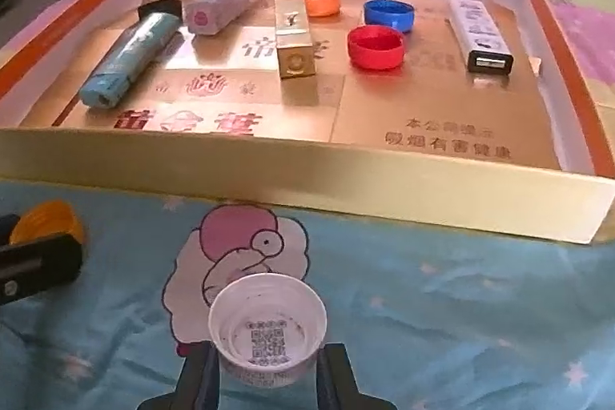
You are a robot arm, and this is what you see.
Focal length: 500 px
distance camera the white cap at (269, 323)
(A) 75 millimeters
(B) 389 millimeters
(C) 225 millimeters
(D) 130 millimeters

D

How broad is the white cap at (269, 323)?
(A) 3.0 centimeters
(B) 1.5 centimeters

A

